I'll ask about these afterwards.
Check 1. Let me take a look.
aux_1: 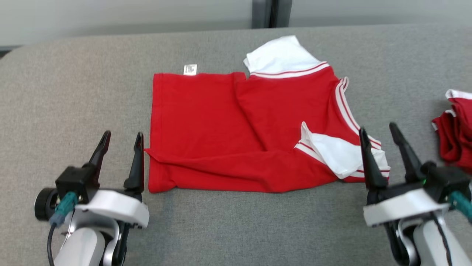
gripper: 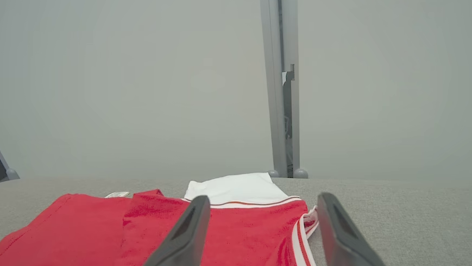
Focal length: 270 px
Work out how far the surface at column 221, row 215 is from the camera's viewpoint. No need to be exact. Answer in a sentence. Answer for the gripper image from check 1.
Its depth is about 31 cm.
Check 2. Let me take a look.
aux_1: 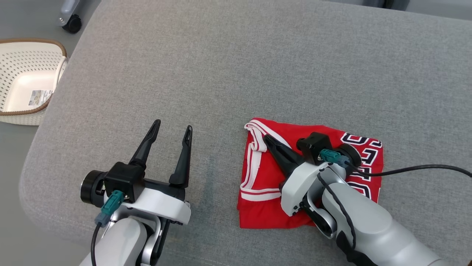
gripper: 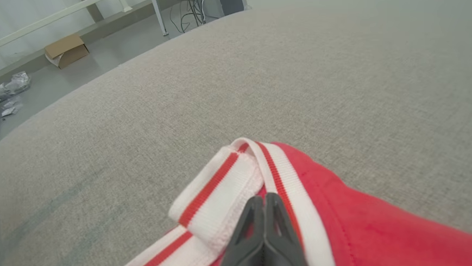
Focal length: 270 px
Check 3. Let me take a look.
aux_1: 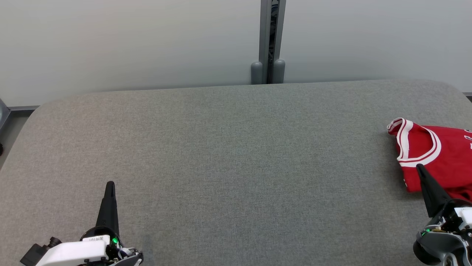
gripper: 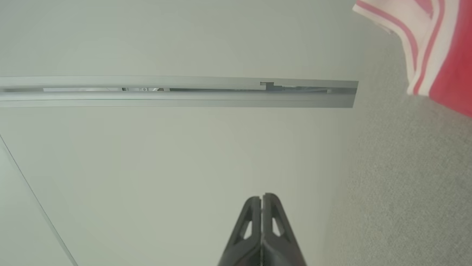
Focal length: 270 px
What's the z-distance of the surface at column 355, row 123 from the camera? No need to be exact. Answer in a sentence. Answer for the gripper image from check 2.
Its depth is about 15 cm.
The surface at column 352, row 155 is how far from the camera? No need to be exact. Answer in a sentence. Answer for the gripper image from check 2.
It's about 13 cm away.
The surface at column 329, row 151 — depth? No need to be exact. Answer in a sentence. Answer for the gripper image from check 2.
The surface at column 329, row 151 sits about 14 cm away.
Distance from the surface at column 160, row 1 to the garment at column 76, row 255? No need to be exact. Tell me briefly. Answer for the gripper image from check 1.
Roughly 57 cm in a straight line.
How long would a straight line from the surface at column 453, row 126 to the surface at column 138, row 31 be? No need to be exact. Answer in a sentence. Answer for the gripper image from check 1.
It's about 75 cm.
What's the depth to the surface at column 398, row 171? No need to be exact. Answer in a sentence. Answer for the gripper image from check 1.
It's roughly 61 cm from the lens.
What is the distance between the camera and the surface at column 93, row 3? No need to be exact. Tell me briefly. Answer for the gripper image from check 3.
67 cm from the camera.
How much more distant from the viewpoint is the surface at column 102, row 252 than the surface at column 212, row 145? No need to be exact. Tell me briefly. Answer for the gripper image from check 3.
Looks like 23 cm.
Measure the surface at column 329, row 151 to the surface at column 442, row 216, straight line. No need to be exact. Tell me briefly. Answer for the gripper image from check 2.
~6 cm
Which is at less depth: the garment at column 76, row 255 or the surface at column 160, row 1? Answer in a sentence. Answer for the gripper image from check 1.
The closer one is the garment at column 76, row 255.
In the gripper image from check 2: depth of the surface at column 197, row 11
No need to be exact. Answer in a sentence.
The surface at column 197, row 11 sits about 164 cm away.
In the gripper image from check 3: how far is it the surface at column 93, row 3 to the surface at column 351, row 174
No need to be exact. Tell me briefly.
~66 cm
